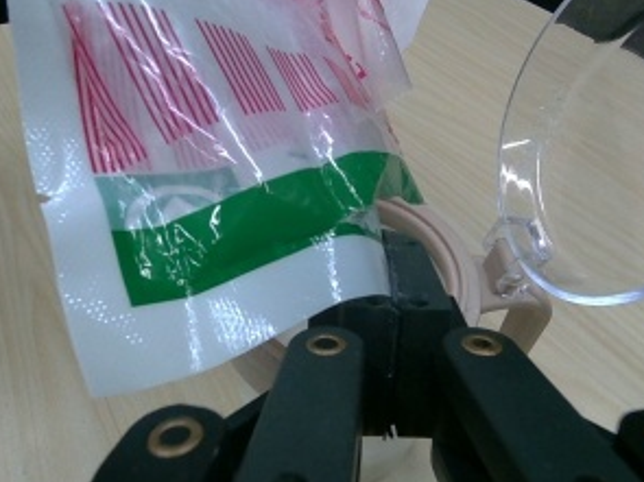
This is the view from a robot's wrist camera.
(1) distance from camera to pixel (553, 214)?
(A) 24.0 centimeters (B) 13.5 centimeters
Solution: B
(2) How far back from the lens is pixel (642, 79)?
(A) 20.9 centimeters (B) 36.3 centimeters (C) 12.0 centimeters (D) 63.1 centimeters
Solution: C
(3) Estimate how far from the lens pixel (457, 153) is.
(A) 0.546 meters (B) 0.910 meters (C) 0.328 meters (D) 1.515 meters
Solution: C
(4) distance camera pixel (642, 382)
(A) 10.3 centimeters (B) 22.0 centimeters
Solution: B
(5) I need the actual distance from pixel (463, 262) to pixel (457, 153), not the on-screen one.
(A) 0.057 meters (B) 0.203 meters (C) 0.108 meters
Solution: B
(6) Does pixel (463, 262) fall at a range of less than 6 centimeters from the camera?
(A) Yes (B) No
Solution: B
